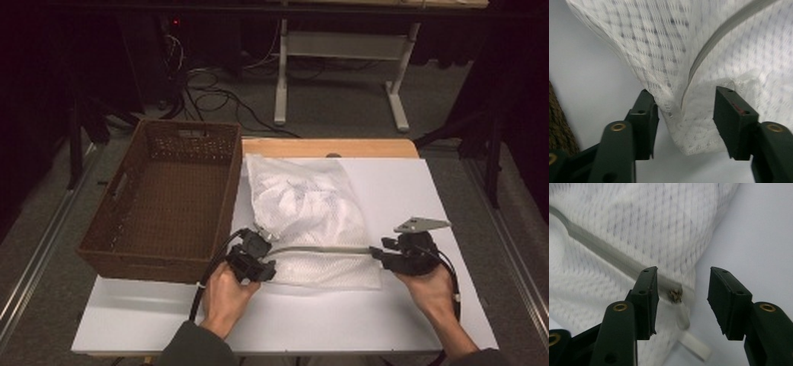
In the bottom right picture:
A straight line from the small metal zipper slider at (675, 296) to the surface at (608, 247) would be seven centimetres long.
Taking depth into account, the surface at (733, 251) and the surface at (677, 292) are nine centimetres apart.
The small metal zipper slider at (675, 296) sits thirteen centimetres from the camera.
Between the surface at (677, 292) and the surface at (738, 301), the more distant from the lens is the surface at (677, 292).
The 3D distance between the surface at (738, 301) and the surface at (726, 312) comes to one centimetre.
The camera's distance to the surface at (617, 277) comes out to fourteen centimetres.
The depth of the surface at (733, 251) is eighteen centimetres.
